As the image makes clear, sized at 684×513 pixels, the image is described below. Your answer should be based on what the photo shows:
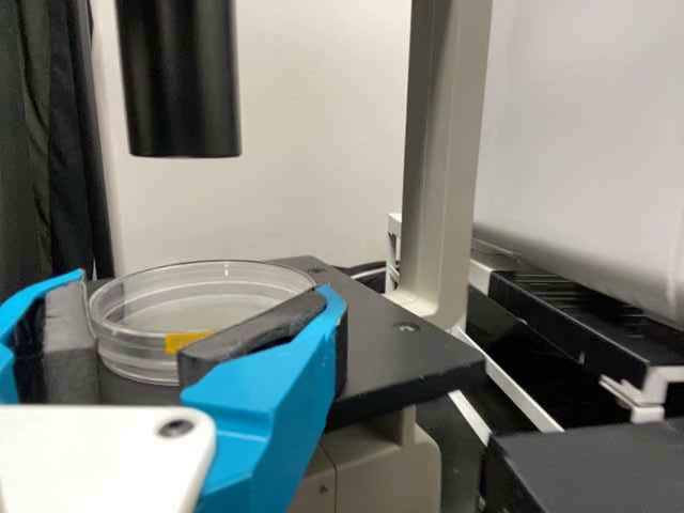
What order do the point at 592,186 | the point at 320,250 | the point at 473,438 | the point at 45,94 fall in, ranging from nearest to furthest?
the point at 592,186
the point at 473,438
the point at 45,94
the point at 320,250

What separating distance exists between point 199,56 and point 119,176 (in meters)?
0.870

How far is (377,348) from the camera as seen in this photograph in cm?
21.1

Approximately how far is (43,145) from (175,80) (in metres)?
0.829

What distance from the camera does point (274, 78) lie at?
3.294ft

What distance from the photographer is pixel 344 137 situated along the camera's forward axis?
1.084 meters

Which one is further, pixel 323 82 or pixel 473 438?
pixel 323 82

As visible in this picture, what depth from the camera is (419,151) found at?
0.918 ft

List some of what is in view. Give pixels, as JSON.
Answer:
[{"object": "clear round petri dish", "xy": [204, 304]}]

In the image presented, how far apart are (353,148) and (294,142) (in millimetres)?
138

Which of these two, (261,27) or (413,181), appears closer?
(413,181)

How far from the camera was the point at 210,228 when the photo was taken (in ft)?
3.422

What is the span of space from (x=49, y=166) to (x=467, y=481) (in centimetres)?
85.6

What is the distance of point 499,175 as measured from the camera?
0.436 metres

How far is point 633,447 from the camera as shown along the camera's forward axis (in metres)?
0.182

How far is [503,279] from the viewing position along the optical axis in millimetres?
429

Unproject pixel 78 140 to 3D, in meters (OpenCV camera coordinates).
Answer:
(-0.475, -0.206, 0.888)

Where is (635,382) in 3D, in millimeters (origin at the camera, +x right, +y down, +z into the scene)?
(156, 68, 253)
